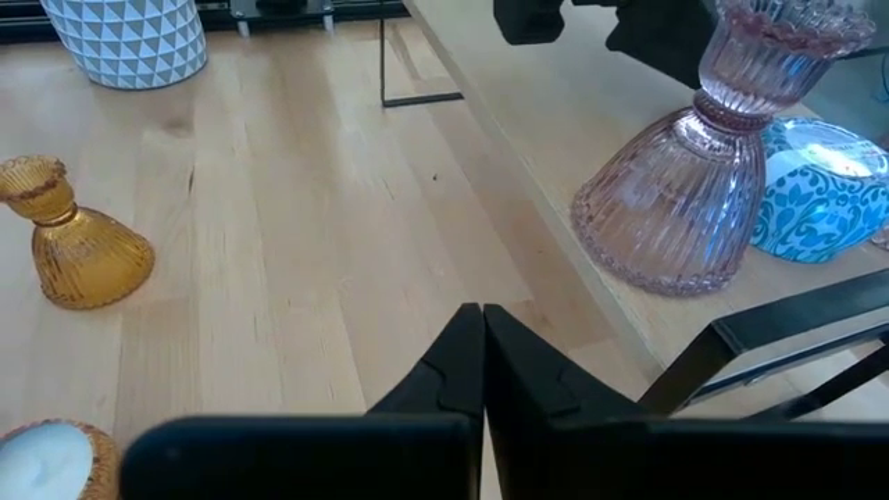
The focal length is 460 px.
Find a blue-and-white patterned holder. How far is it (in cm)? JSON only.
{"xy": [825, 203], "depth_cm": 17.4}
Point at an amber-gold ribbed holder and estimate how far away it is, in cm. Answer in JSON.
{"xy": [93, 257], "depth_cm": 29.4}
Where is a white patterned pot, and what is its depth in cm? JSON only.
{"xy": [134, 40], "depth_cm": 43.1}
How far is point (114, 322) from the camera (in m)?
0.300
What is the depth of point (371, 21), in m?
0.611
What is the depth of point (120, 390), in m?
0.272
